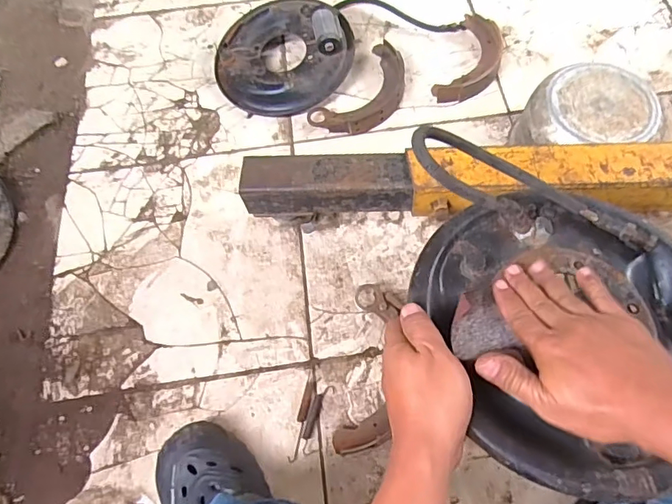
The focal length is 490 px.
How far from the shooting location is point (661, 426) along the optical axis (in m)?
0.276

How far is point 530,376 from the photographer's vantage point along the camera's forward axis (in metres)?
0.339

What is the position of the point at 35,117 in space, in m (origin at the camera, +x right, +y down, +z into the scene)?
(-0.545, -0.246, 0.939)

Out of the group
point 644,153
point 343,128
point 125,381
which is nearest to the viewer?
point 644,153

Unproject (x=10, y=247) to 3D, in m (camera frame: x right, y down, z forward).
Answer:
(-0.522, -0.007, 0.837)

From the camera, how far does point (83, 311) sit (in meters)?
0.792

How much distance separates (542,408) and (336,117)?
0.666m

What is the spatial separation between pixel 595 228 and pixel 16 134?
95.8cm

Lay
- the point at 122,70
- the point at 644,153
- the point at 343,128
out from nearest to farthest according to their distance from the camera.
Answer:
the point at 644,153
the point at 343,128
the point at 122,70

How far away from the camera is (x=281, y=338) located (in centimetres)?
74.1

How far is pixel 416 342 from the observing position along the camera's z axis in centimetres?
36.3

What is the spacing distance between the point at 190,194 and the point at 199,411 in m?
0.363

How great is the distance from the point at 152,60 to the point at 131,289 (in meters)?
0.482

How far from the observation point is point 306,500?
0.649 meters

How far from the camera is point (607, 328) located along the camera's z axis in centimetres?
33.3

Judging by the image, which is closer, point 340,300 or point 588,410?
point 588,410

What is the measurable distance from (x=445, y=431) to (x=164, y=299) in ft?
1.909

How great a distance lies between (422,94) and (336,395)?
56.5cm

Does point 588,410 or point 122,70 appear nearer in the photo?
point 588,410

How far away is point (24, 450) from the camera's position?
708 mm

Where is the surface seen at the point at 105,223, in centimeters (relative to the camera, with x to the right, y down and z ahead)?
(-38.5, -4.8, 85.8)

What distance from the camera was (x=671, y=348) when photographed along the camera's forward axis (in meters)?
0.400

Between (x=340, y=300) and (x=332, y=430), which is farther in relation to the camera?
(x=340, y=300)
